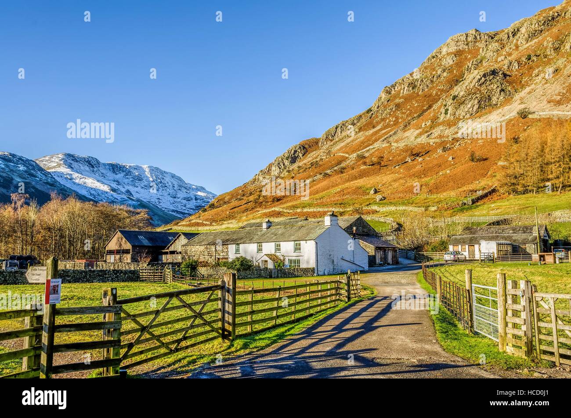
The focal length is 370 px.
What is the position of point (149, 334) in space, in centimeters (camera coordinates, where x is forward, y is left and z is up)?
(963, 349, -322)

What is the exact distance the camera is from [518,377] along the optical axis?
8086 mm

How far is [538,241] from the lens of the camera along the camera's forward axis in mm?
50000

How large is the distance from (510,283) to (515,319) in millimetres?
957

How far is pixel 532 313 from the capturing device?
33.1 ft

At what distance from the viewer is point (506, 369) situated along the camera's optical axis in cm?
864

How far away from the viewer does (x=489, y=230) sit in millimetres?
59750

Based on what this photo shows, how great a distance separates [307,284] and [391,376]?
9.46 m

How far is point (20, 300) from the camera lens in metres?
25.5

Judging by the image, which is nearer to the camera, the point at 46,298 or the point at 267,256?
the point at 46,298

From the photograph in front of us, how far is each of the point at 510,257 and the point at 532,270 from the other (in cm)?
1913

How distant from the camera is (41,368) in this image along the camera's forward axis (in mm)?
7109

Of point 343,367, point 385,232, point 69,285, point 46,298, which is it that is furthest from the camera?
point 385,232

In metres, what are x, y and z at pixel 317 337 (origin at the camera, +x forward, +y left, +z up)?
(12.26, -1.04, -4.20)

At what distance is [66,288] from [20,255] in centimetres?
2467

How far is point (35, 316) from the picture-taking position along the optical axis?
7.31 m

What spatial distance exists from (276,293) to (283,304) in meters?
12.9

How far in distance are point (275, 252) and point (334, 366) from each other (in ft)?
139

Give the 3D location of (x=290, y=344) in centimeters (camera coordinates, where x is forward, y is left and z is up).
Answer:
(1128, -15, -407)

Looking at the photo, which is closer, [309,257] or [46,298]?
[46,298]

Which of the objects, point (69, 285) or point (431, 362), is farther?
point (69, 285)

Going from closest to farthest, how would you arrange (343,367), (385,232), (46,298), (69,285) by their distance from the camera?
1. (46,298)
2. (343,367)
3. (69,285)
4. (385,232)

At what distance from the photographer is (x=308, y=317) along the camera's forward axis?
1683cm
